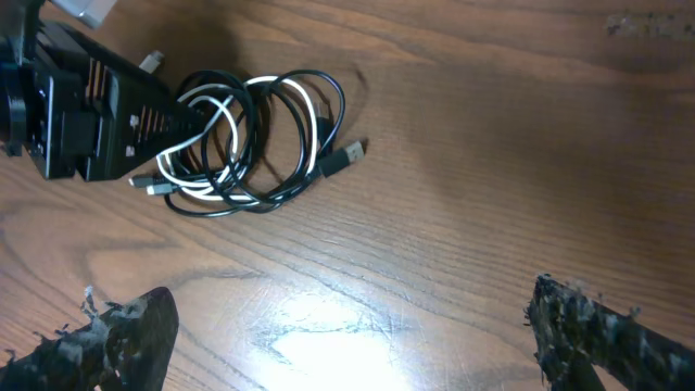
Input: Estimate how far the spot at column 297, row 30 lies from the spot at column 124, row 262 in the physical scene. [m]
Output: Approximately 0.239 meters.
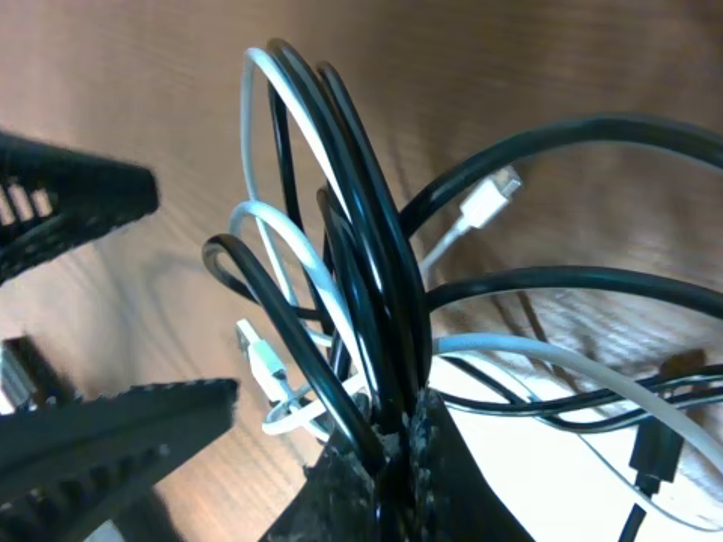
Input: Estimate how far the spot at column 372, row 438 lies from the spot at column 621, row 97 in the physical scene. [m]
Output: Approximately 0.127 meters.
